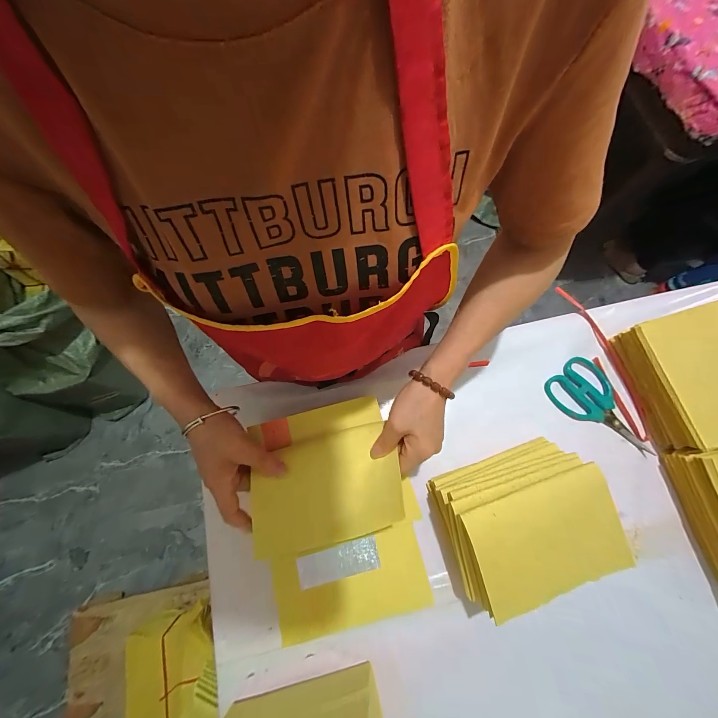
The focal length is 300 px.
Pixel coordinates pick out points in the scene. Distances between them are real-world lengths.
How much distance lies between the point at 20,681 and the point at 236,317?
1.948 m

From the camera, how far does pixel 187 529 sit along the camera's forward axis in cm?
118.2

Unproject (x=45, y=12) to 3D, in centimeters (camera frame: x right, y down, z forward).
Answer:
(-10.7, -11.8, 10.3)

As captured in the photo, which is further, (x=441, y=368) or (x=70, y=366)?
(x=70, y=366)

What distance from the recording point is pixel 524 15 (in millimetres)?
130

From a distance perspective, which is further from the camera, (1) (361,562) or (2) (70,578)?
(2) (70,578)

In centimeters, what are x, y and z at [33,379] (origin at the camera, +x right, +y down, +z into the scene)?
(-105.5, 6.5, 98.1)

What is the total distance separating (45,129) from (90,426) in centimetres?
169.3

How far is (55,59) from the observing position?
11.3cm

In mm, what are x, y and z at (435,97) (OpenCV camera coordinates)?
(35, -120, 139)

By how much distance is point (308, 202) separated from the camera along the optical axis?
0.540 ft

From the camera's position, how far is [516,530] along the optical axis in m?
0.306

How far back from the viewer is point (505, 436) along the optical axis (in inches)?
21.08

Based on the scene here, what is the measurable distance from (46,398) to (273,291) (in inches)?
57.59

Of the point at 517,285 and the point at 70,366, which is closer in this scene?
the point at 517,285

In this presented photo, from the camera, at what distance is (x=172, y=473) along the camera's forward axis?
4.136 ft

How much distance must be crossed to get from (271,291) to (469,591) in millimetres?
370

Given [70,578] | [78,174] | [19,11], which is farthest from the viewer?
[70,578]

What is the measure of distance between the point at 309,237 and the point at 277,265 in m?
0.027

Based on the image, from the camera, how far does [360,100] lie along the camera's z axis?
13.5cm

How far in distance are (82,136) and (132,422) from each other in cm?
152.2

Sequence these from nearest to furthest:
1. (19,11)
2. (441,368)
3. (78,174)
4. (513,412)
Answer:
1. (19,11)
2. (78,174)
3. (441,368)
4. (513,412)

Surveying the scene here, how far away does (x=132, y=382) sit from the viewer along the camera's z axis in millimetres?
1171
